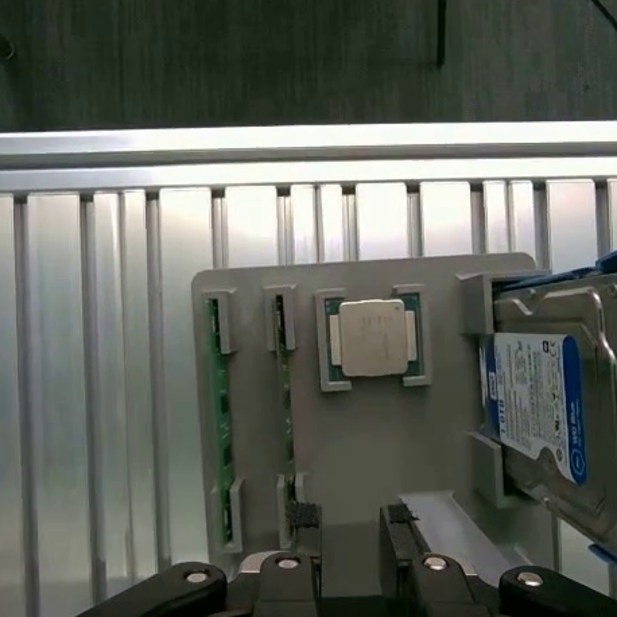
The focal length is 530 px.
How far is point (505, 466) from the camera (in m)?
0.282
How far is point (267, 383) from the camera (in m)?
0.314
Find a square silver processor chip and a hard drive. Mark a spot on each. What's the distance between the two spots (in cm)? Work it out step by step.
Square silver processor chip: at (372, 322), depth: about 30.3 cm
Hard drive: at (590, 423), depth: about 19.6 cm
Gap in the image plane: about 8.1 cm
Depth gap = 30.3 - 19.6 = 10.7 cm
Total distance = sqrt(gap in the image plane^2 + depth gap^2) = sqrt(8.1^2 + 10.7^2) = 13.4 cm
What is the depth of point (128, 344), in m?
0.320
